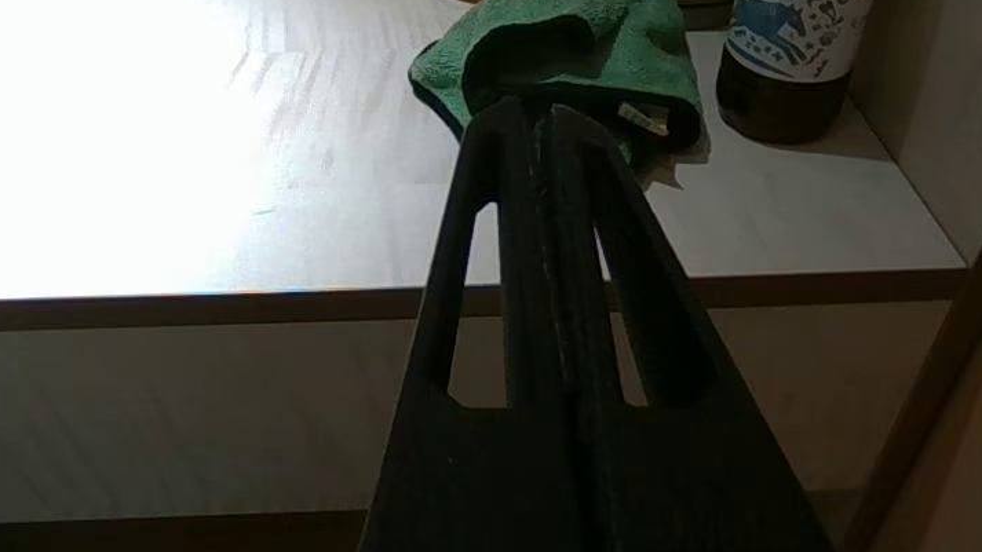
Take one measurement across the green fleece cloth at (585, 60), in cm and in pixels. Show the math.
Actual size ~ 13.6 cm
Edges: (443, 35), (696, 80)
Apparent size = sqrt((696 - 443)**2 + (80 - 35)**2) = 257 px
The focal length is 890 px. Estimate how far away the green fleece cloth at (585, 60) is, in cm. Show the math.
Distance = focal length * actual size / apparent size = 890 * 13.6 / 257 = 47.1 cm
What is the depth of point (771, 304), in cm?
39.7
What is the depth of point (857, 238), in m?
0.40
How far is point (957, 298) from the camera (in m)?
0.40
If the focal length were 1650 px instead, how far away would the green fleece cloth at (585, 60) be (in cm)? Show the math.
Distance = focal length * actual size / apparent size = 1650 * 13.6 / 257 = 87.3 cm
